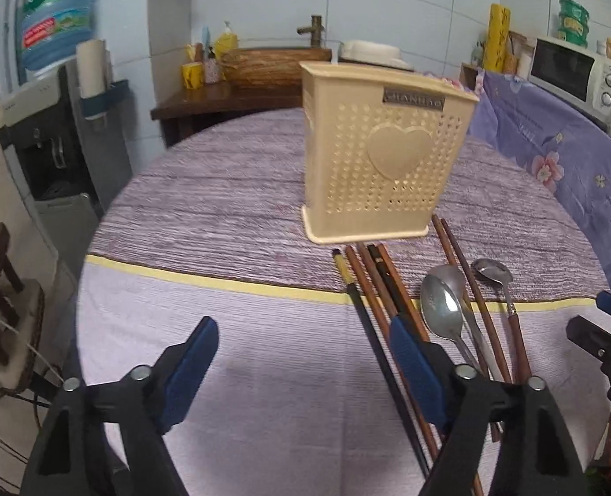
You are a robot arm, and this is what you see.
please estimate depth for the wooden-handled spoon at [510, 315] The camera is separated from the wooden-handled spoon at [510, 315] by 18.3 cm.
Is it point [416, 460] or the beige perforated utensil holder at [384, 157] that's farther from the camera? Out of point [416, 460] and the beige perforated utensil holder at [384, 157], the one further from the camera is the beige perforated utensil holder at [384, 157].
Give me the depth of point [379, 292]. Point [379, 292] is at a depth of 21.4 cm.
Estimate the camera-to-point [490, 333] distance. Point [490, 333] is at a depth of 18.2 cm.
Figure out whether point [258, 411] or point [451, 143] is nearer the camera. Out of point [451, 143] and point [258, 411], closest to the camera is point [258, 411].
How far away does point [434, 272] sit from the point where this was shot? From where the picture was taken, point [434, 272] is about 23.1 cm away.
